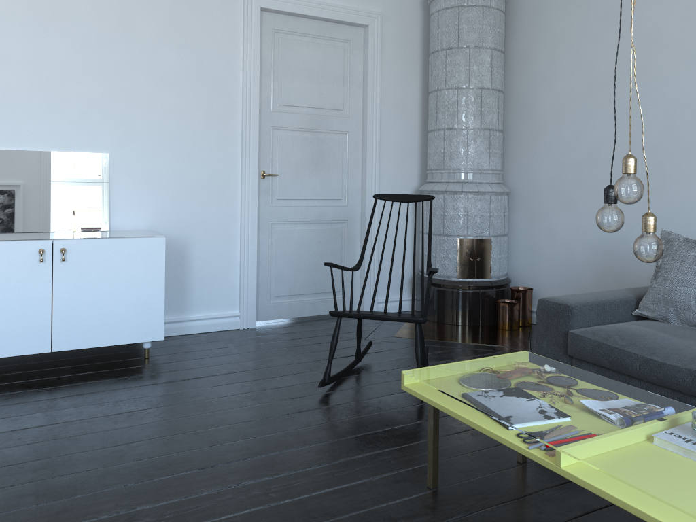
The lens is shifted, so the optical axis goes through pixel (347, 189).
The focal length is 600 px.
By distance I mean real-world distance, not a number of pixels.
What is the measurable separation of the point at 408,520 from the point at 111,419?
1.46m

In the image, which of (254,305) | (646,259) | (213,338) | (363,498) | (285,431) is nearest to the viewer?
(646,259)

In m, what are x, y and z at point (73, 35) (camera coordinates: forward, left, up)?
(3.81, 1.74, 0.98)

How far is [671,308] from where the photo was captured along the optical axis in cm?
294

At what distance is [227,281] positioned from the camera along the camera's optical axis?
431cm

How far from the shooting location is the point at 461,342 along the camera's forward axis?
13.3 ft

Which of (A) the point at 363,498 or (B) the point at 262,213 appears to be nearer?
(A) the point at 363,498

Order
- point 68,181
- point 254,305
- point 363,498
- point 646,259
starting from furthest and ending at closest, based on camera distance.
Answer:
point 254,305 → point 68,181 → point 363,498 → point 646,259

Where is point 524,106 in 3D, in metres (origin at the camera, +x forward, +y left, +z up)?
(4.79, -1.41, 0.67)

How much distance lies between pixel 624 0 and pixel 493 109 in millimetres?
1164

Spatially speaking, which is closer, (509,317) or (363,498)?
(363,498)

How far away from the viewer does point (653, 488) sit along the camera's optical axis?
8.88 metres

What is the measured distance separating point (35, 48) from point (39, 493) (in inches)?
106

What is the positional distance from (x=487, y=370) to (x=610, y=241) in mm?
6376

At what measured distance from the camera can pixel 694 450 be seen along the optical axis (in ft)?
29.7

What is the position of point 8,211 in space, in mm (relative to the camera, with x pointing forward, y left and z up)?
(3606, 2046, -129)

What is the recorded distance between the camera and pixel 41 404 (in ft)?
9.27

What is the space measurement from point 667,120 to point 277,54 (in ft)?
8.92

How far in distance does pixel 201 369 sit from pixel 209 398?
1.56 feet

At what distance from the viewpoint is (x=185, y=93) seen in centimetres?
415

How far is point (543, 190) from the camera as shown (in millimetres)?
4605

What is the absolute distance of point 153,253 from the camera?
352 cm
